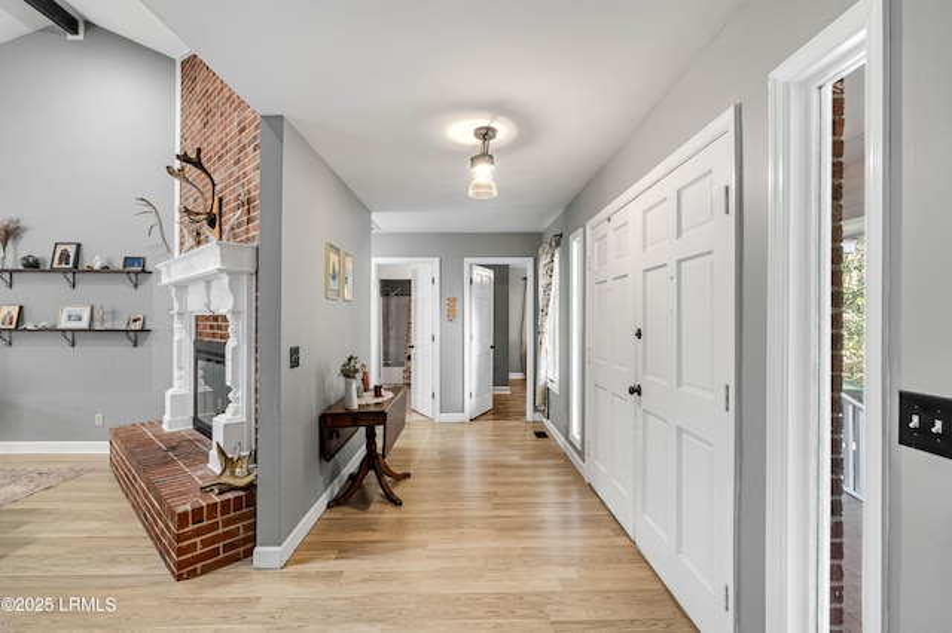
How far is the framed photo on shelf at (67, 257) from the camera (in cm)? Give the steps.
Endpoints: (52, 255), (79, 255)
Physical size ~ 25.2 cm
Size in the image = 79 - 52 = 27 px
Focal length ~ 430 px
Distance = focal length * physical size / size in the image = 430 * 25.2 / 27 = 401.3 cm
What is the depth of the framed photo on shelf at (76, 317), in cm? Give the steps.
Endpoints: (58, 317), (91, 317)
Physical size ~ 30.6 cm
Size in the image = 91 - 58 = 33 px
Distance = focal length * physical size / size in the image = 430 * 30.6 / 33 = 398.7 cm
